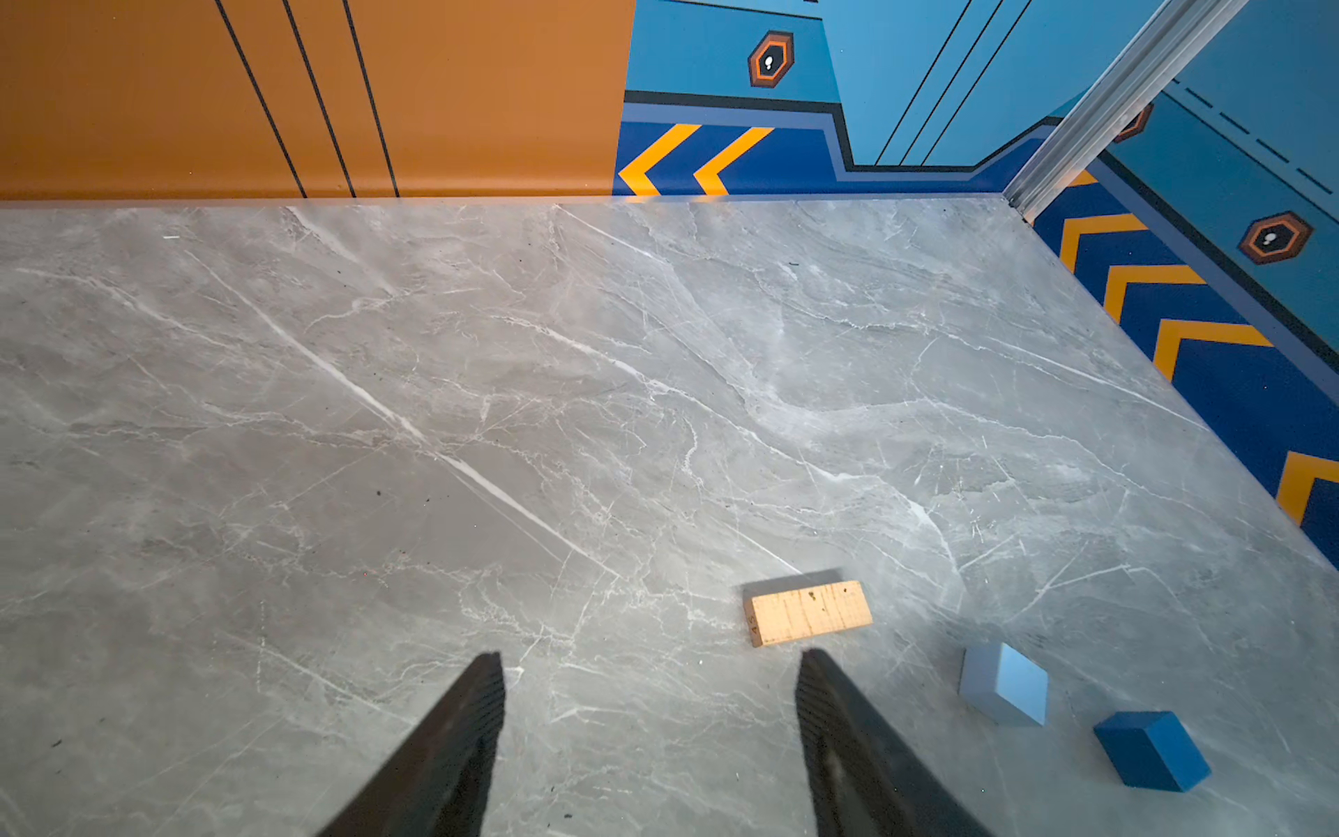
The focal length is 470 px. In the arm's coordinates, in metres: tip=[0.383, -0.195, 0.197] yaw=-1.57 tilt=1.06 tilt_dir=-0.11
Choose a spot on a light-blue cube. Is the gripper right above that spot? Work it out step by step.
Light-blue cube: at (1006, 681)
Spot straight below the gripper: (574, 721)
Offset right in the picture ~ 0.241 m
Offset up in the picture ~ 0.017 m
Picture right, in the arm's axes = (cos(yaw), sin(yaw)) = (cos(-1.57), sin(-1.57)) = (0.001, -1.000)
Picture up, in the arm's axes = (-sin(yaw), cos(yaw)) = (1.000, 0.001)
Move = offset right * picture right + offset up * picture up = 0.241 * (0.001, -1.000) + 0.017 * (1.000, 0.001) = (0.017, -0.241) m
Goal = tip + move = (0.383, -0.195) + (0.017, -0.241) = (0.400, -0.436) m
Distance to move = sqrt(0.017**2 + (-0.241)**2) = 0.242 m
Lined up (within 0.02 m)? 0.242 >= 0.02, so no
